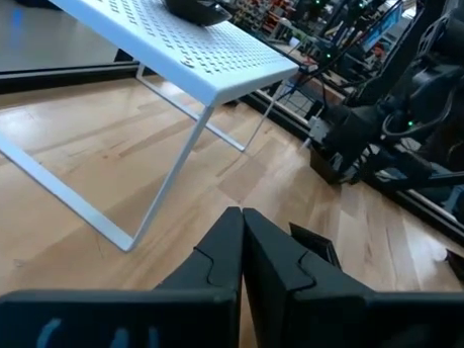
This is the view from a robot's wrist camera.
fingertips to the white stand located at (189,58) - 0.14 metres
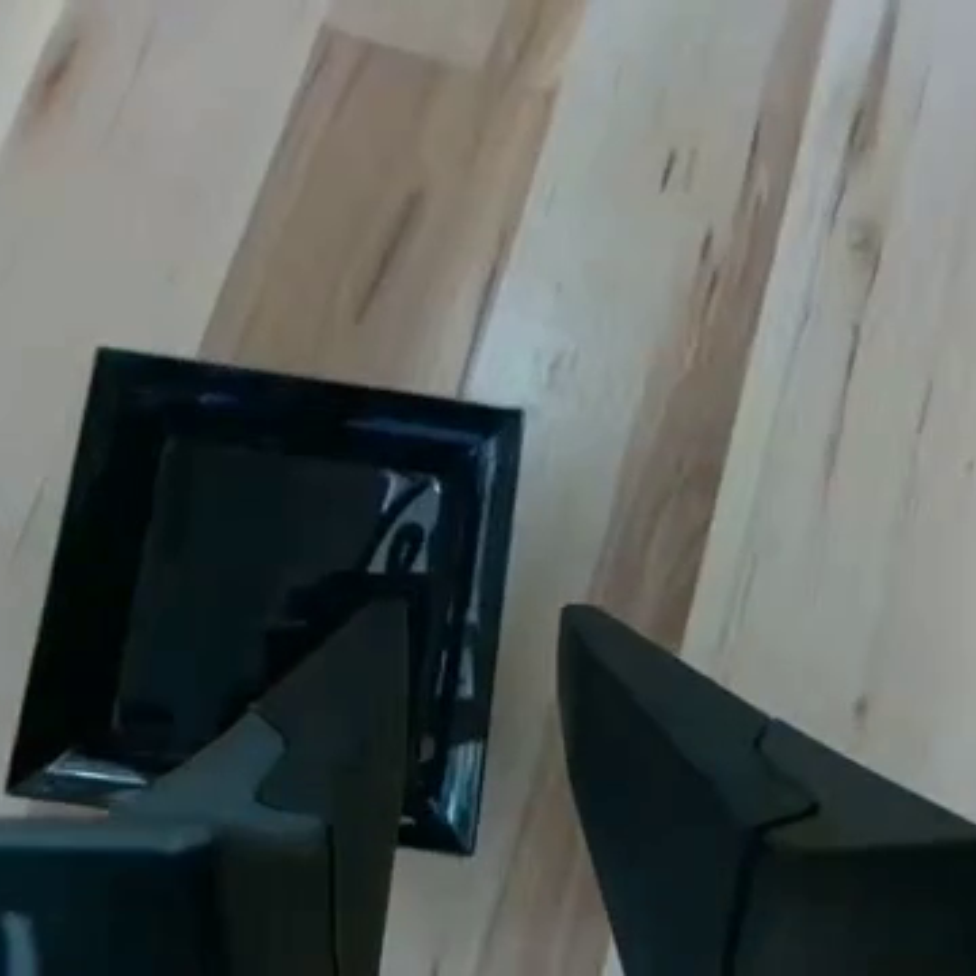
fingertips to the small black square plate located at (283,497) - 0.04 metres
